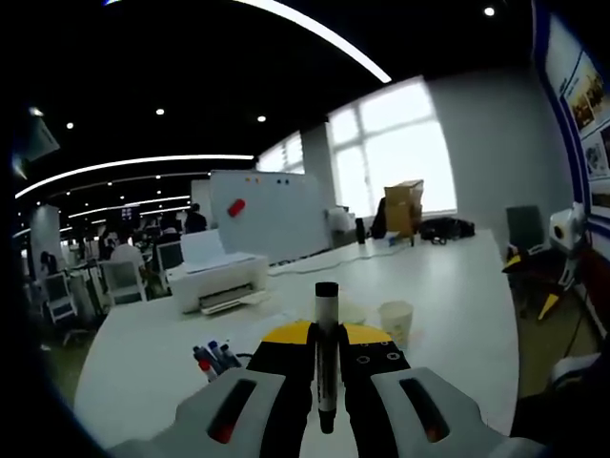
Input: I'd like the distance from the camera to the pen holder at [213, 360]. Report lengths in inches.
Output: 8.0 in
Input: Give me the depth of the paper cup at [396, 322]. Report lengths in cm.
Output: 32.6 cm
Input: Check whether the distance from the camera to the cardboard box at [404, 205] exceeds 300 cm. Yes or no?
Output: no
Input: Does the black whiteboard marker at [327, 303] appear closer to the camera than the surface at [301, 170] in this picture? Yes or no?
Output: yes
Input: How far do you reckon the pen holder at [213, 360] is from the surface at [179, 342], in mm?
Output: 337 mm
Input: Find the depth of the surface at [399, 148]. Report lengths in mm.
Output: 2272 mm
